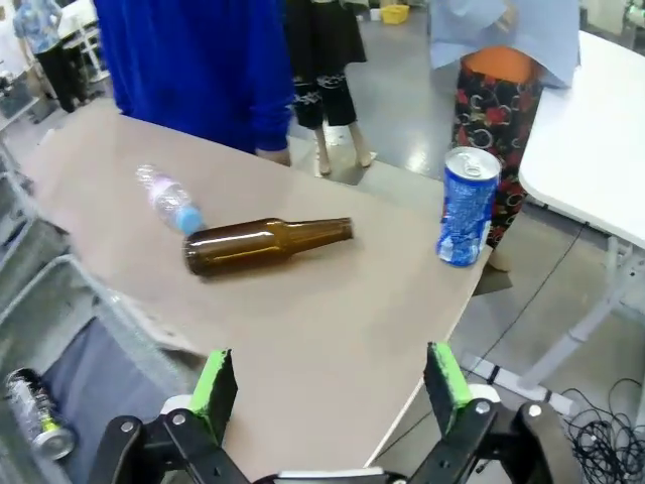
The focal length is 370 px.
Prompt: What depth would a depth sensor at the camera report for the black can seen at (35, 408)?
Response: approximately 0.279 metres

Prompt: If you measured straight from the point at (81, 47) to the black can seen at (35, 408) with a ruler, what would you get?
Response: approximately 5.195 metres

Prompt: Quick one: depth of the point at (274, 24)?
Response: approximately 0.635 metres

